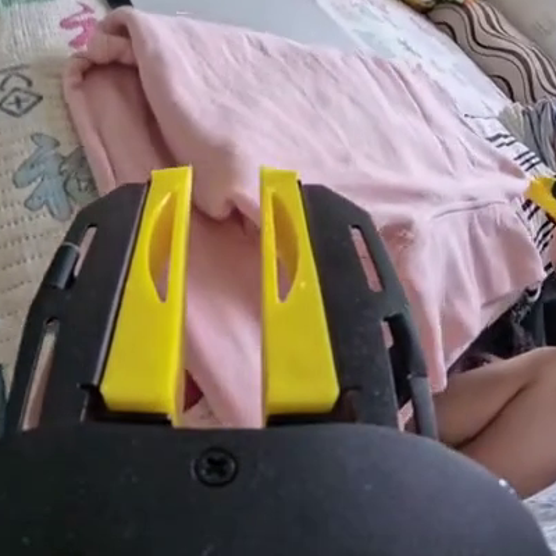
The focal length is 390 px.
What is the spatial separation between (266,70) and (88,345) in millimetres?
409

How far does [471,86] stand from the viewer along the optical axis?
4.063ft

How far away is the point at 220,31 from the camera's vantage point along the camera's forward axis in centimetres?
38.3

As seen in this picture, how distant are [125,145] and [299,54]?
273 mm

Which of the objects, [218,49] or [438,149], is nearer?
[218,49]

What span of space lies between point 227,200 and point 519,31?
7.685ft

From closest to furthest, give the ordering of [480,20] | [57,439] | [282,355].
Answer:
1. [57,439]
2. [282,355]
3. [480,20]

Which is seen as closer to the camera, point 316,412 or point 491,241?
point 316,412

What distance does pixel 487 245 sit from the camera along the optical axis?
19.62 inches

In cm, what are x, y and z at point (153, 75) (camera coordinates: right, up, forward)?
(-11.3, 18.1, 30.8)

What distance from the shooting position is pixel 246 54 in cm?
39.1

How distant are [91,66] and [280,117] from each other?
0.215 metres

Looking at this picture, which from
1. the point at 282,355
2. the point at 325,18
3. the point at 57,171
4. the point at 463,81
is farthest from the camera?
the point at 463,81

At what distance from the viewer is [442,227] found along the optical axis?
1.462 feet

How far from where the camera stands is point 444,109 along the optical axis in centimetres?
60.8

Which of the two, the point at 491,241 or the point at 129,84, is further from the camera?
the point at 491,241

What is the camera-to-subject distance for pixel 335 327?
0.082 m

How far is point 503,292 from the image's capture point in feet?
1.681

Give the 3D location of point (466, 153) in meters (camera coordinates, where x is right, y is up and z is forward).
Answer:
(0.313, 0.184, 0.578)

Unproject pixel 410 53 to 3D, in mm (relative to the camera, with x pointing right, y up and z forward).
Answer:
(429, 652, 1021)

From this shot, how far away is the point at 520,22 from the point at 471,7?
444 millimetres

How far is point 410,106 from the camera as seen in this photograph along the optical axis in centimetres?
53.8
